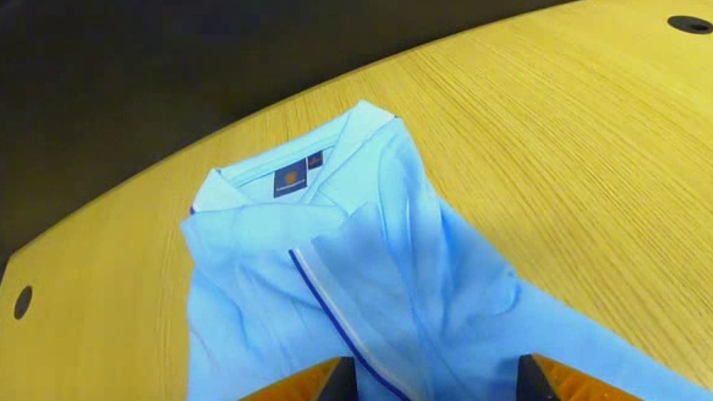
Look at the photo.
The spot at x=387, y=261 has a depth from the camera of 18 centimeters.
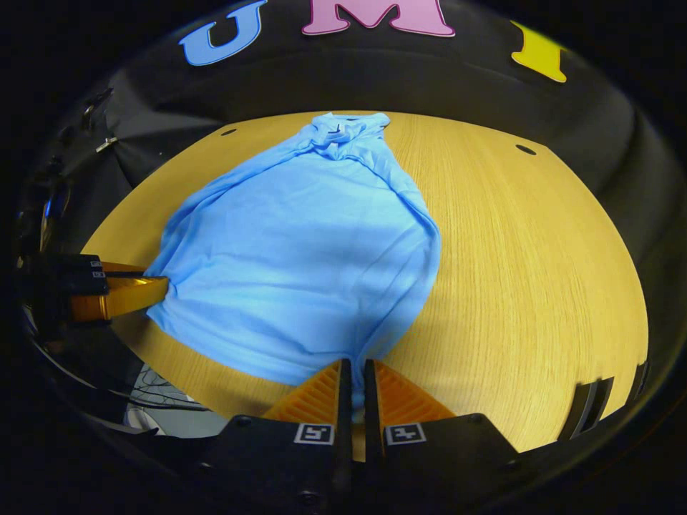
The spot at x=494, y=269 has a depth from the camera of 17 centimeters.
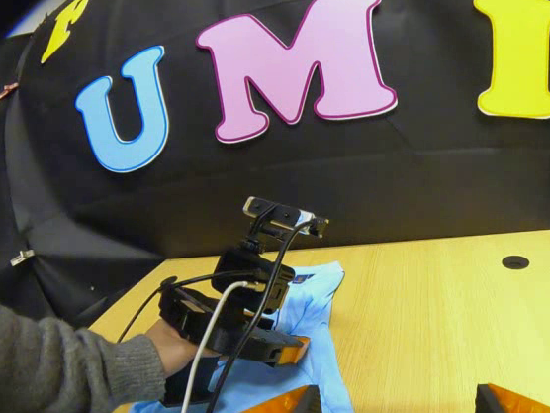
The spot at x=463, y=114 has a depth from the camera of 48 centimeters.
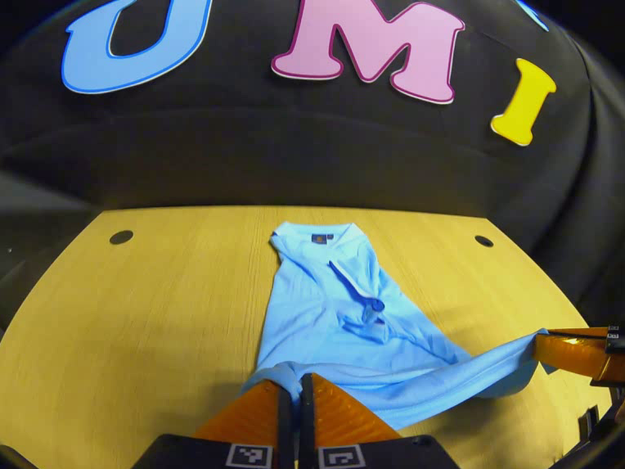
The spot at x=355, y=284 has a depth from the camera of 35 centimeters.
